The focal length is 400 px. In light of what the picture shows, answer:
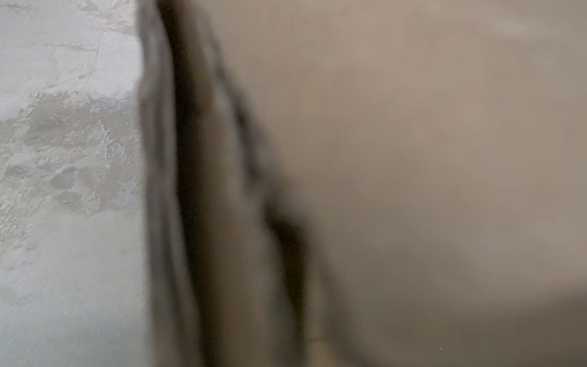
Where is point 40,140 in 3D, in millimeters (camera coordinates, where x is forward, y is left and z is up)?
(194, 140, 22)

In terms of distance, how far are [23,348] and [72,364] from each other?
0.073 ft

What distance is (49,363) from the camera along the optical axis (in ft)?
0.47

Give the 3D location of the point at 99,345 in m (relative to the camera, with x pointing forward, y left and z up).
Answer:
(0.153, 0.080, -0.064)

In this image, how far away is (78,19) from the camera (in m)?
0.25

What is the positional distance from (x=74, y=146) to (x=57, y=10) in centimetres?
12.4

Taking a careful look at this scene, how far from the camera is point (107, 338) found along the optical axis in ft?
0.51

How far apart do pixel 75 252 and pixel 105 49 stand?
0.14m

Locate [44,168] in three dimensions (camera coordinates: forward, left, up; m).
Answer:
(0.186, 0.132, 0.007)

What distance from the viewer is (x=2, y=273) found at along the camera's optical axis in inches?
6.06

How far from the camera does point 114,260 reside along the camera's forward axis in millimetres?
173

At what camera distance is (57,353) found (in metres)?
0.15

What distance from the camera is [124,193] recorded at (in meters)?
0.19

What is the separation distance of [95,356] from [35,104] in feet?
0.47

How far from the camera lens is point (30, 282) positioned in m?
0.16

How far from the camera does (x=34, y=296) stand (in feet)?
0.50
